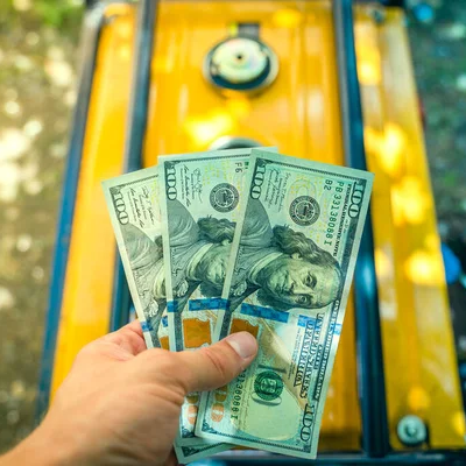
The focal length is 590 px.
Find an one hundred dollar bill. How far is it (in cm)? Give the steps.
Position in the image: (287, 301)
Edge pixels: (261, 447), (312, 163)
Span in pixels = sqrt((312 - 261)**2 + (447 - 163)**2) = 289 px
Actual span ~ 15.2 cm
Depth = focal length * actual span / span in pixels = 590 * 15.2 / 289 = 31.0 cm
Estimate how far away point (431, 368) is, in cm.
33.6
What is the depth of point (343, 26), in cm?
36.0
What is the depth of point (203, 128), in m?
0.372
